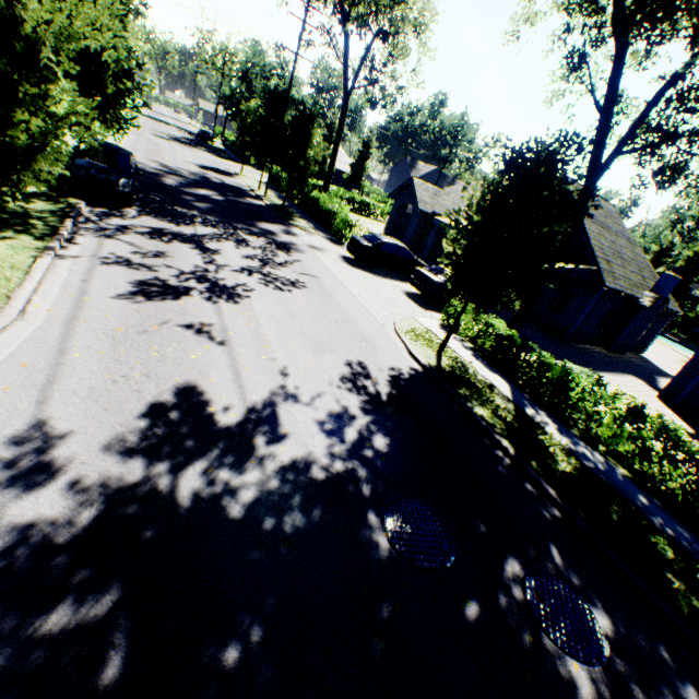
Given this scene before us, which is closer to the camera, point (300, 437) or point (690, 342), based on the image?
point (300, 437)

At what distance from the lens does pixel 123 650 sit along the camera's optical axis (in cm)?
292

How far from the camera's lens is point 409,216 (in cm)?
3084

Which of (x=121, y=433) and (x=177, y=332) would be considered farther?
(x=177, y=332)

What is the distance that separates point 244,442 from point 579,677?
5.04 metres

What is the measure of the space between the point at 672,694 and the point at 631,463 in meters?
5.85

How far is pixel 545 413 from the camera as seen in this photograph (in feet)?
32.6

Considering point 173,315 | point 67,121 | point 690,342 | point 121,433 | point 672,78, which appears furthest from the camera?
point 690,342

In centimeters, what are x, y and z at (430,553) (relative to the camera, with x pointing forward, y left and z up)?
(478, -111, -278)

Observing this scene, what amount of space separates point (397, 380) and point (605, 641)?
561 cm

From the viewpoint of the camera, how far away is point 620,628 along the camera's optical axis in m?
4.82

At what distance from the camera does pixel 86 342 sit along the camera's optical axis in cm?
600

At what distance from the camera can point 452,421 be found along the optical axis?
803 centimetres

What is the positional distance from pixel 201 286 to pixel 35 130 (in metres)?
4.93

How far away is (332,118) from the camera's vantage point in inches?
2000

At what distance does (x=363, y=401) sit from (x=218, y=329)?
11.9ft

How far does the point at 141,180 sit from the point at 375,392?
57.7ft

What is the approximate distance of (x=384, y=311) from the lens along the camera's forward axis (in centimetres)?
1298

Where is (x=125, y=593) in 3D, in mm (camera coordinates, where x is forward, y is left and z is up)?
(3242, 2082, -2264)

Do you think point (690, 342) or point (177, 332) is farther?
point (690, 342)

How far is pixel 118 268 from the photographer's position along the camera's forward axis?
877 centimetres

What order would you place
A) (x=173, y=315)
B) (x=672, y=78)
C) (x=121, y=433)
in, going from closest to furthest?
(x=121, y=433), (x=173, y=315), (x=672, y=78)

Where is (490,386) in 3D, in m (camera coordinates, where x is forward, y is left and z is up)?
(10.16, -4.11, -1.06)
